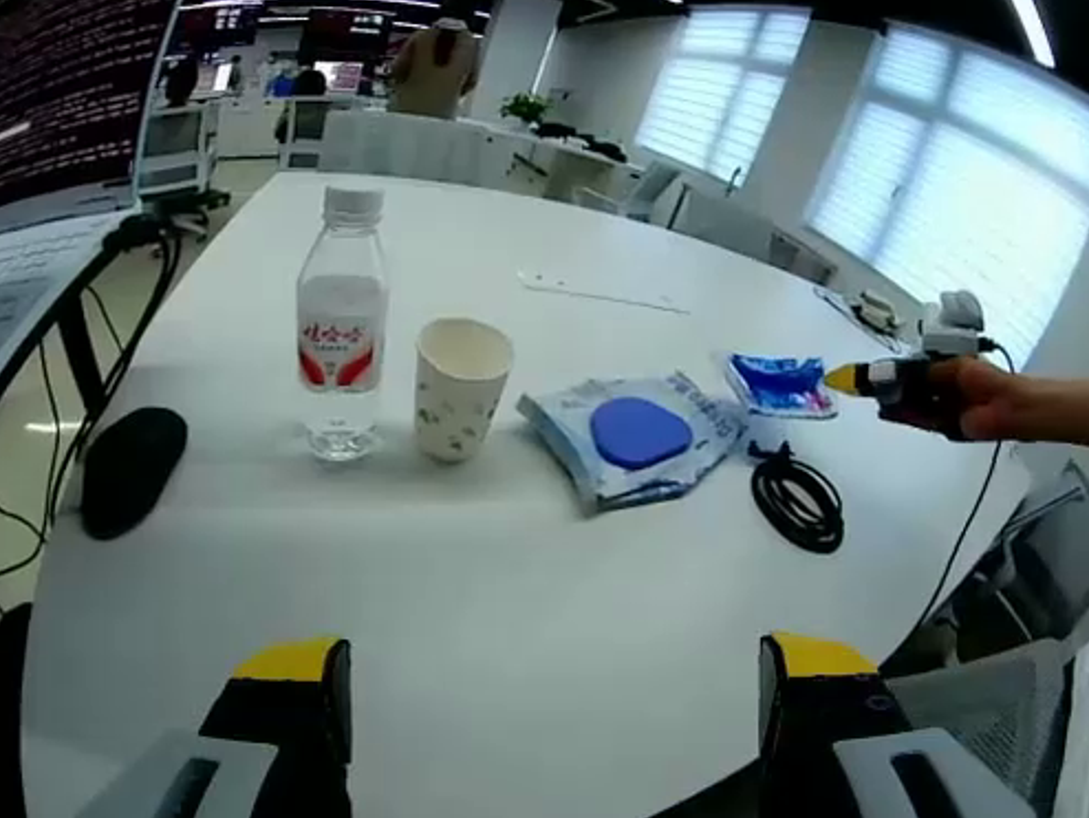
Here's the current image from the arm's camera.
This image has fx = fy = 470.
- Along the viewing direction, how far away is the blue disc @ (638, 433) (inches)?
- The camera sees the blue disc @ (638, 433) at a depth of 15.3 in.
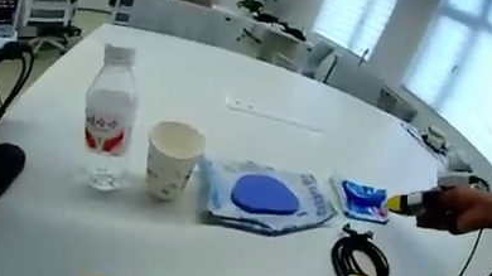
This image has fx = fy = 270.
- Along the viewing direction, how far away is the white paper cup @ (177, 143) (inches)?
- The camera sees the white paper cup @ (177, 143) at a depth of 11.5 in.
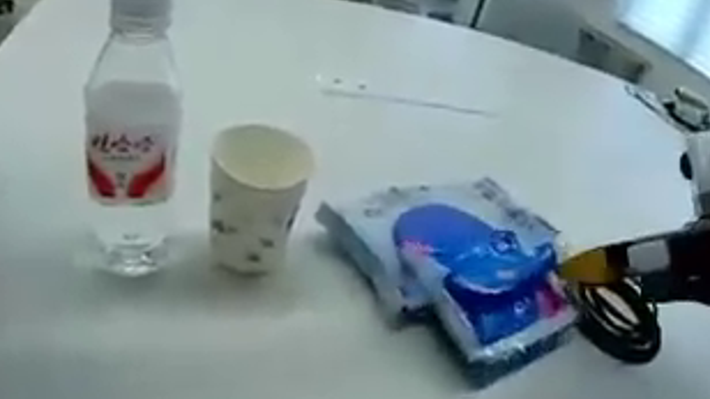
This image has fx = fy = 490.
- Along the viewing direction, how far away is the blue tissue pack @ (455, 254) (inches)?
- The camera sees the blue tissue pack @ (455, 254) at a depth of 14.3 in.
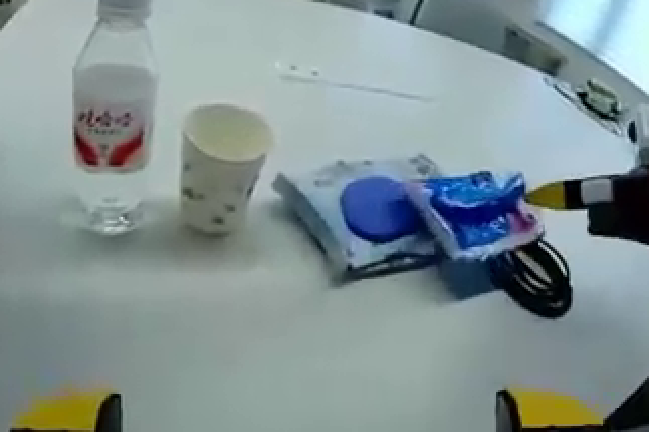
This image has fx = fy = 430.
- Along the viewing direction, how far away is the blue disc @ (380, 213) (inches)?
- The camera sees the blue disc @ (380, 213) at a depth of 15.0 in.
